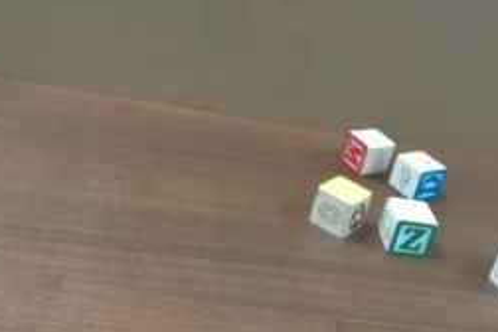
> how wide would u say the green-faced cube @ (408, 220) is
Around 1.5 inches
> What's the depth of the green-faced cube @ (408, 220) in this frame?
Around 17.6 inches
